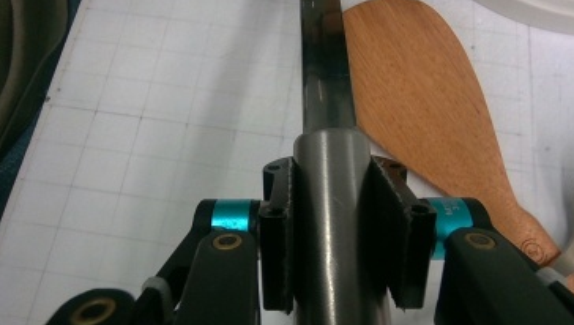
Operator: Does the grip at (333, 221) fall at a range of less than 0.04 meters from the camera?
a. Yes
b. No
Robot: b
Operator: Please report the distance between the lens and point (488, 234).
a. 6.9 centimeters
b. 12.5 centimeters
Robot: a
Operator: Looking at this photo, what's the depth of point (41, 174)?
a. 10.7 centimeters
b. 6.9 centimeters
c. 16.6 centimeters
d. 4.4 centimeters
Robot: c
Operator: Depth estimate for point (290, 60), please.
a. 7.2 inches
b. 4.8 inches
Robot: a
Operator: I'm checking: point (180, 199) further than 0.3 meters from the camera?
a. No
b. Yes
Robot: a
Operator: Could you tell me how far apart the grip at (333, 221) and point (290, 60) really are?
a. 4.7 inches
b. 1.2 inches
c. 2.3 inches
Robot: a
